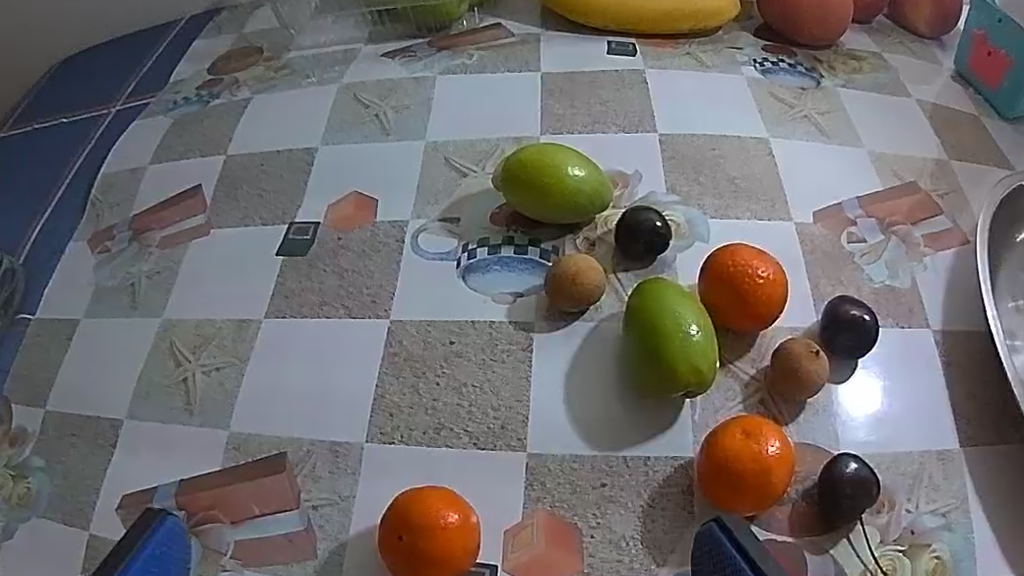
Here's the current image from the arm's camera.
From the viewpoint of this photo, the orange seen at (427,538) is 19.2 cm away.
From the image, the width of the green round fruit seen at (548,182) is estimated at 5.4 cm.
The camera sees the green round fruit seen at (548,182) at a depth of 26.7 cm.
